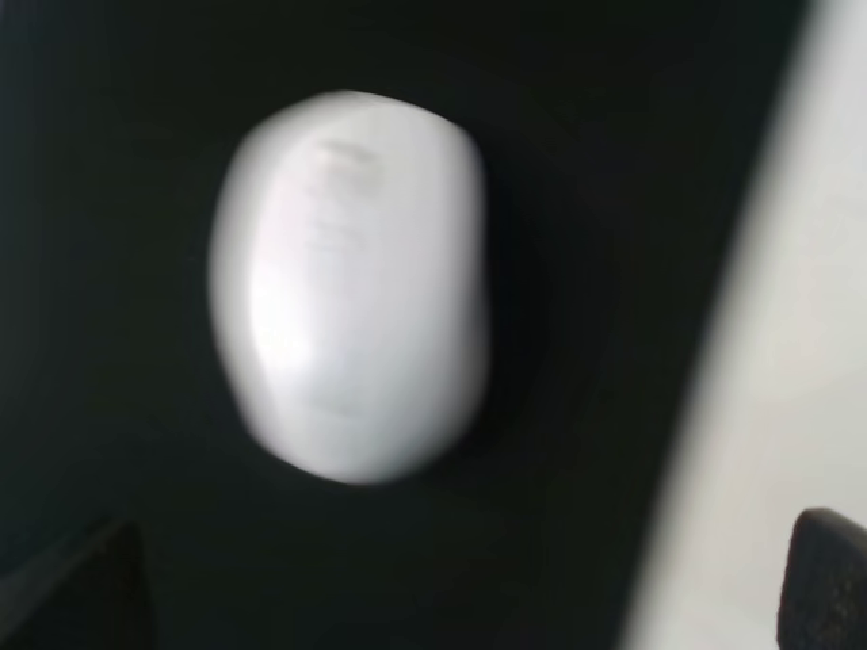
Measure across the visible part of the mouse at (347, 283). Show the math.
Actual size: about 11.5 cm
Opposite edges: (341, 92), (355, 483)
Size in pixels = sqrt((355 - 341)^2 + (483 - 92)^2) = 391 px
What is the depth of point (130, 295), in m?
0.26
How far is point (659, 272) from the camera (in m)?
0.23
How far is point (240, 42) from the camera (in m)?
0.25
